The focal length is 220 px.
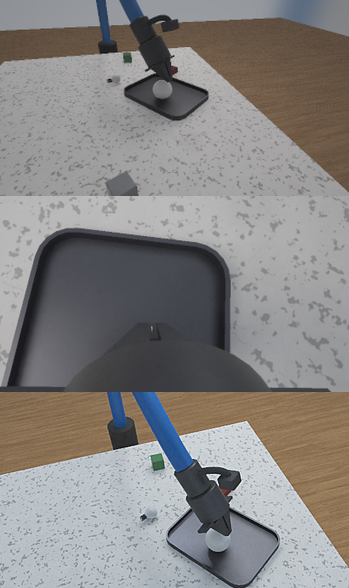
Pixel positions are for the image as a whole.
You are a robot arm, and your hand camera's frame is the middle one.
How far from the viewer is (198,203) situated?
230mm

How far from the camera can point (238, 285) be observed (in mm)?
220

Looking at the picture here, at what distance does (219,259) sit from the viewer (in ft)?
0.67

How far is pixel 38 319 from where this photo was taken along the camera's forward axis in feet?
0.57

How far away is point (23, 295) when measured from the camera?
17.7 centimetres

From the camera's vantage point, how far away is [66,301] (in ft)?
0.60

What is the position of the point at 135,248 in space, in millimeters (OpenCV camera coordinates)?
(-38, -44, 204)

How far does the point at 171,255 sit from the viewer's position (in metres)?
0.21

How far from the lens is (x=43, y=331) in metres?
0.17

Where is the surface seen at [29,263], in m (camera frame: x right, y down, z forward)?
(-0.136, -0.028, 0.183)

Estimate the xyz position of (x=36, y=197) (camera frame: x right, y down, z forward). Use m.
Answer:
(-0.140, -0.100, 0.197)

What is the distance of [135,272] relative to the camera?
0.20 m
